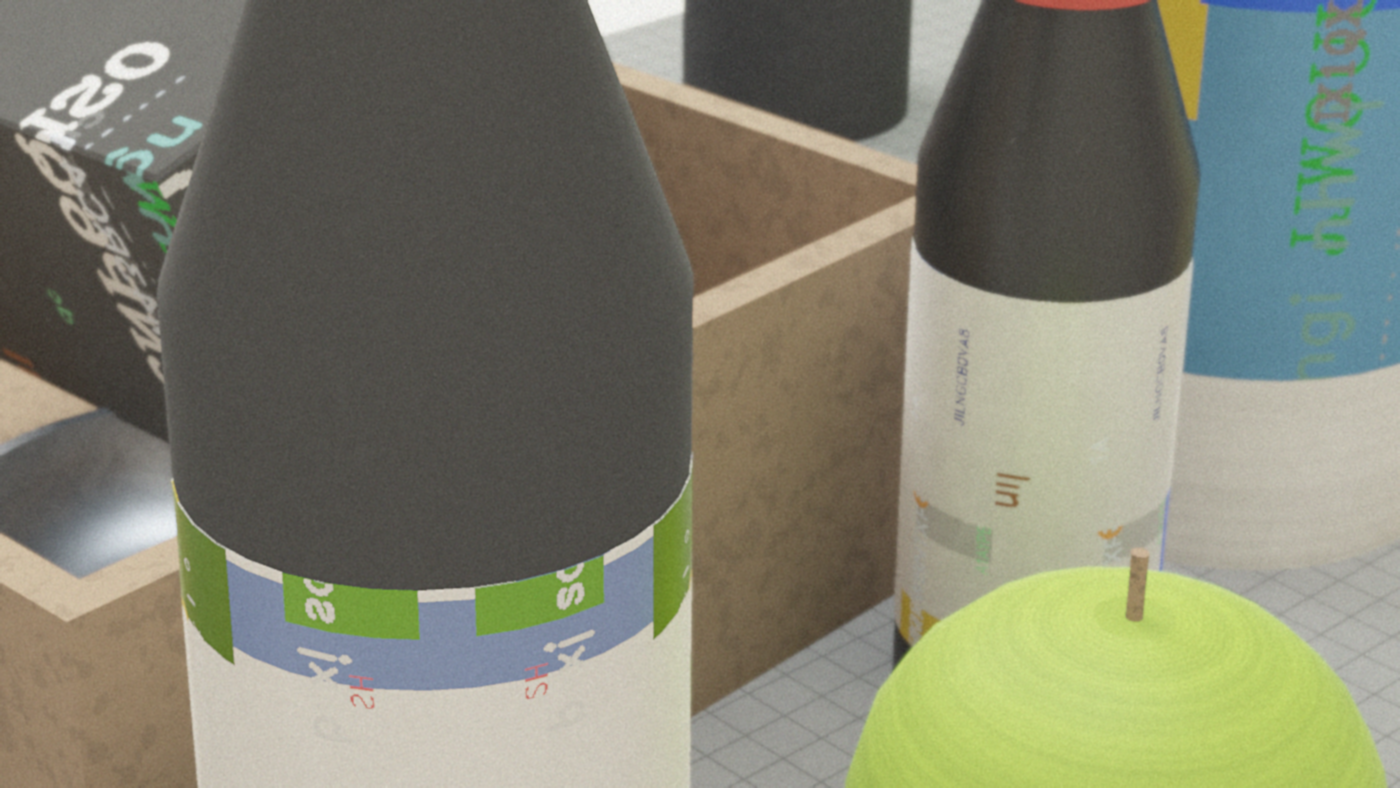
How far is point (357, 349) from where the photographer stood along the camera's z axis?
288 mm

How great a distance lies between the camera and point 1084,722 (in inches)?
14.36

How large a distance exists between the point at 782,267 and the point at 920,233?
3.2cm

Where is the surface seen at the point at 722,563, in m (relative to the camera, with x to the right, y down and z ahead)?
(0.004, 0.029, 0.475)

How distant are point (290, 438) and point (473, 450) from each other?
19mm

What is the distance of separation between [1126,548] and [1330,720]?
3.37 inches

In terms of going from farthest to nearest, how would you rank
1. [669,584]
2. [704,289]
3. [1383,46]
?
[704,289] → [1383,46] → [669,584]

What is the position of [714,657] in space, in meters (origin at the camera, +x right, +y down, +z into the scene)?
(0.002, 0.045, 0.482)

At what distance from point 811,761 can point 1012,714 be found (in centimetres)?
10.7

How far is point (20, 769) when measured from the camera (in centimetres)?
39.1

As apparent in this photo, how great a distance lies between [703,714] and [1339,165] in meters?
0.15

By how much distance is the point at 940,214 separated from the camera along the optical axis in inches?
17.23

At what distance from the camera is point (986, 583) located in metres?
0.46

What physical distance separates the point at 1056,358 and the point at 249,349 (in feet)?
0.58

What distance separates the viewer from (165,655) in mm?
383

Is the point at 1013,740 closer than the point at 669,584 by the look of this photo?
No

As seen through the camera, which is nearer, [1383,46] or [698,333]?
[698,333]

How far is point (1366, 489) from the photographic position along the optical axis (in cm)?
52.7

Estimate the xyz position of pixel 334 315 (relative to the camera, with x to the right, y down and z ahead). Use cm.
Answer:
(-3.8, -0.8, 28.8)

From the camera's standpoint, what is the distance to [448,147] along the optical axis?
28.5cm

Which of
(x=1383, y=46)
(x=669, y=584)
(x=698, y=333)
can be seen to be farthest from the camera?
(x=1383, y=46)

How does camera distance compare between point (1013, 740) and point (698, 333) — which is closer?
point (1013, 740)

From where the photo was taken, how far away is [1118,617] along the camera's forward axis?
0.38 m
